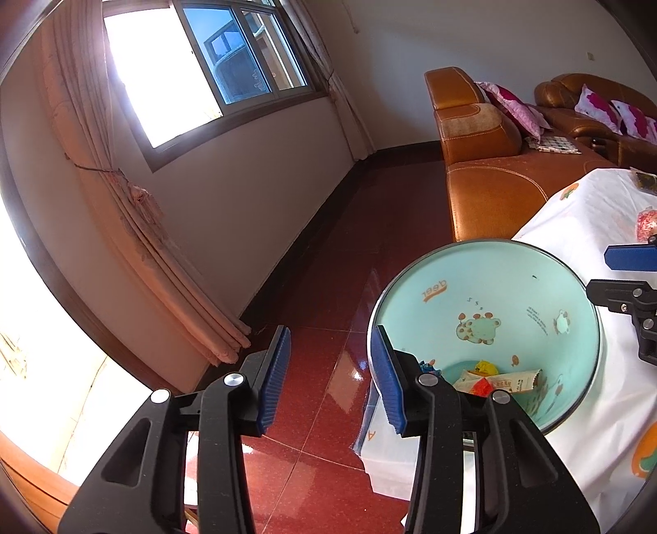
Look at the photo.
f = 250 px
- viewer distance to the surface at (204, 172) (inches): 37.7
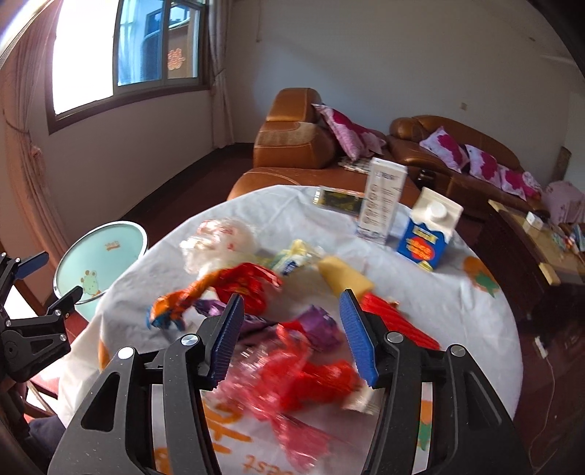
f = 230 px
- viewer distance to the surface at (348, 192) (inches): 17.6
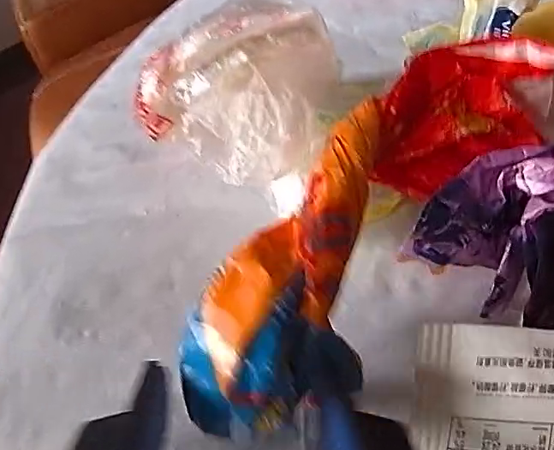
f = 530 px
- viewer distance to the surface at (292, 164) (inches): 5.7
